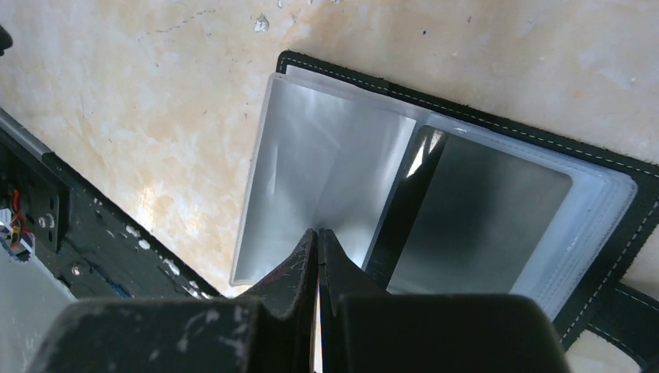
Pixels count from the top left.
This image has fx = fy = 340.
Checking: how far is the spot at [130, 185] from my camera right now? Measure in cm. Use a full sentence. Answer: From the look of it, the spot at [130, 185] is 24.7 centimeters from the camera.
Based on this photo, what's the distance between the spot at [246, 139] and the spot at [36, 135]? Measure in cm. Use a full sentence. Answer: The spot at [246, 139] and the spot at [36, 135] sit about 24.9 centimeters from each other.
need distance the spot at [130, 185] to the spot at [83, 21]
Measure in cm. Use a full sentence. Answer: distance from the spot at [130, 185] to the spot at [83, 21] is roughly 11.8 centimeters
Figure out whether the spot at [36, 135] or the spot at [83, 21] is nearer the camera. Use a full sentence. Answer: Depth-wise, of the spot at [83, 21] and the spot at [36, 135], the nearer is the spot at [83, 21].
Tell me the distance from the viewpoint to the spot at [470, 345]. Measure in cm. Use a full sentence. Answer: The spot at [470, 345] lies at roughly 3.1 centimeters from the camera.
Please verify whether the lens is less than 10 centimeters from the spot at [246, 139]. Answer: no
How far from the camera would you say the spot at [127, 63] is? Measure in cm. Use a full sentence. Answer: Measured from the camera, the spot at [127, 63] is 22.0 centimeters away.
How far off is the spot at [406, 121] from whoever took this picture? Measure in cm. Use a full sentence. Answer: In camera coordinates, the spot at [406, 121] has a depth of 13.2 centimeters.
